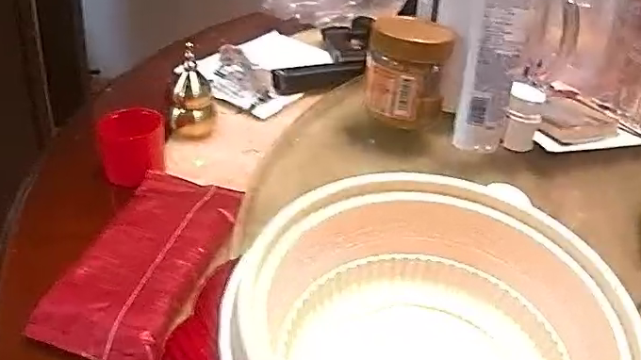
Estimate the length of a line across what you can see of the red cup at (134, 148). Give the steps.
Physical span ≈ 5.4 cm
Edge pixels: (96, 148), (164, 148)
Span in the image = 164 − 96 = 68 px
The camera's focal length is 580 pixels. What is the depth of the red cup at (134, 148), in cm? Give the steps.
Depth = focal length × physical span ÷ span in the image = 580 × 5.4 ÷ 68 = 46.1 cm
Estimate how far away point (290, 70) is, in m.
0.570
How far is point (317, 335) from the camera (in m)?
0.208
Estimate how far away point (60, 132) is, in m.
0.516
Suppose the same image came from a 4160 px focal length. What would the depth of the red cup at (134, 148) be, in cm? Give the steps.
Depth = focal length × physical span ÷ span in the image = 4160 × 5.4 ÷ 68 = 330.4 cm
